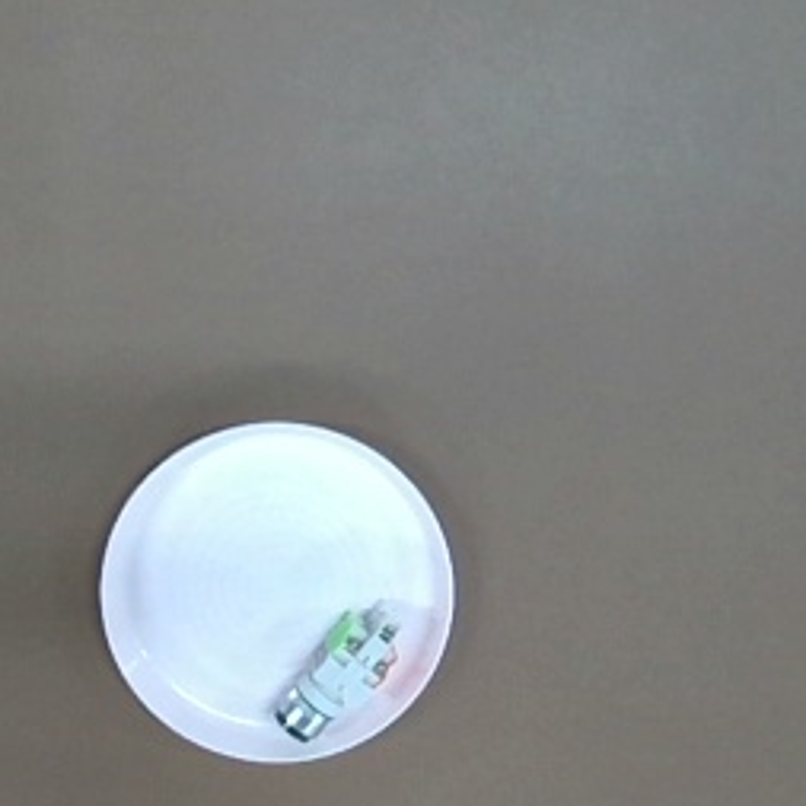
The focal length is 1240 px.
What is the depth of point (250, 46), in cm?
61.6
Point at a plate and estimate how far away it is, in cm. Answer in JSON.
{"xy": [275, 530], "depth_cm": 65.1}
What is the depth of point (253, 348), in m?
0.641
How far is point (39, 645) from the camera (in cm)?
66.7
